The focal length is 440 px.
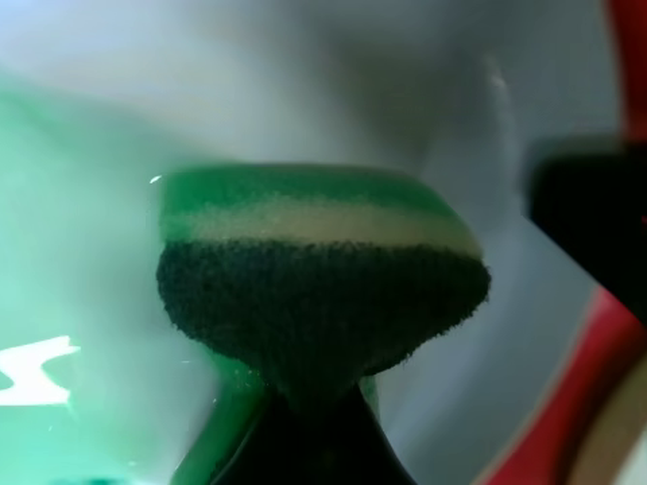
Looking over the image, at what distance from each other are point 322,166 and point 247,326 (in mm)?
34

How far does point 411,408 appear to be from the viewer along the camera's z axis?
4.87 inches

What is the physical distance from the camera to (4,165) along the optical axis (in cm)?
6.9

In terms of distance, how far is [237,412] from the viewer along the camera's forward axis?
4.06 inches

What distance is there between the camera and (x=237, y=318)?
0.071m

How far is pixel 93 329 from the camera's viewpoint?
85mm

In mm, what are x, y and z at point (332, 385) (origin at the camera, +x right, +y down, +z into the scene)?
(1, 24, 73)

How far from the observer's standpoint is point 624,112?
0.109 metres

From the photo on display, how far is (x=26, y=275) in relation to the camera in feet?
0.250

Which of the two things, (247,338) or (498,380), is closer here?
(247,338)

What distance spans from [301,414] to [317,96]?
5.7 centimetres

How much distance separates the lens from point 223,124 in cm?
7.8

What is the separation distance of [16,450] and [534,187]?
0.123 m

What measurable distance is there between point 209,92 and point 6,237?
4.2cm

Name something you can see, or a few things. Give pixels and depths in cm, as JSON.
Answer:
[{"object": "green-and-yellow sponge", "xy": [321, 275], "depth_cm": 7.0}]

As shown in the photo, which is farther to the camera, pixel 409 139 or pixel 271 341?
pixel 409 139

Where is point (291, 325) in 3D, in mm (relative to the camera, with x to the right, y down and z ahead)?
(-5, 14, 72)

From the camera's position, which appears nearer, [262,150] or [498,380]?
[262,150]
